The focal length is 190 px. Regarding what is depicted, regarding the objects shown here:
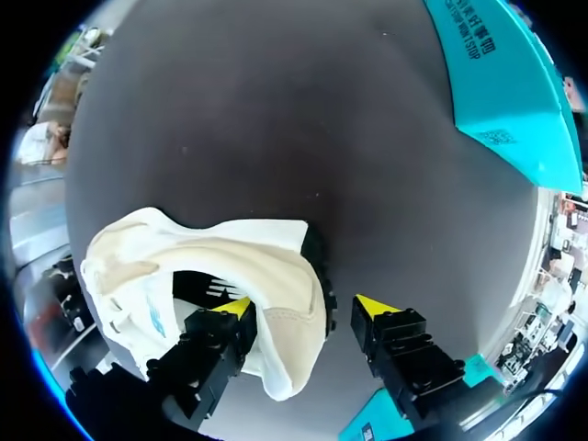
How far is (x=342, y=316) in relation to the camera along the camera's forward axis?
0.188 m

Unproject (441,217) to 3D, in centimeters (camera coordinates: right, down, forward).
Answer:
(14.3, -0.9, 16.9)

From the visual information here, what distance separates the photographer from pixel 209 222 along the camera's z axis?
6.37 inches

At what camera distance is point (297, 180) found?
6.21 inches

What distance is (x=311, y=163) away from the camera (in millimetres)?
155

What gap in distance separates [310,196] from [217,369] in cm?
14.0

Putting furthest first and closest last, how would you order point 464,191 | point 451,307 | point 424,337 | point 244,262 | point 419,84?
point 451,307
point 464,191
point 419,84
point 244,262
point 424,337

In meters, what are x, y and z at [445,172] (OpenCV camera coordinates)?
(0.144, -0.056, 0.159)

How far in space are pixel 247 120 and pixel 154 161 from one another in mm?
108

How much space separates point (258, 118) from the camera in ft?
0.475

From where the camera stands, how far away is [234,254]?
0.094 metres

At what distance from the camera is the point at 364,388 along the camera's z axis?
0.749ft

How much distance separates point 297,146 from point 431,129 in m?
0.139

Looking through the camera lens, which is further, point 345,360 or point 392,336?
point 345,360

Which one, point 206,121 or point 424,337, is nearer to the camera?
point 424,337

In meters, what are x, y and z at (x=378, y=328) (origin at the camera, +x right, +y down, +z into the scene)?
(0.031, 0.044, 0.071)

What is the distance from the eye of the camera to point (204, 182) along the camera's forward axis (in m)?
0.154

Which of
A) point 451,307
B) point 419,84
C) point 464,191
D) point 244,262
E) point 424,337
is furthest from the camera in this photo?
point 451,307

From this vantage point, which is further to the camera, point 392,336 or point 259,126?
point 259,126

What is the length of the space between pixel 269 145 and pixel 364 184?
8.7 cm

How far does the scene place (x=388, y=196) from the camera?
0.535 feet

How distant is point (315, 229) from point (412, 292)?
0.135 m

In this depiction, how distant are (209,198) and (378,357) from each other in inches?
6.71
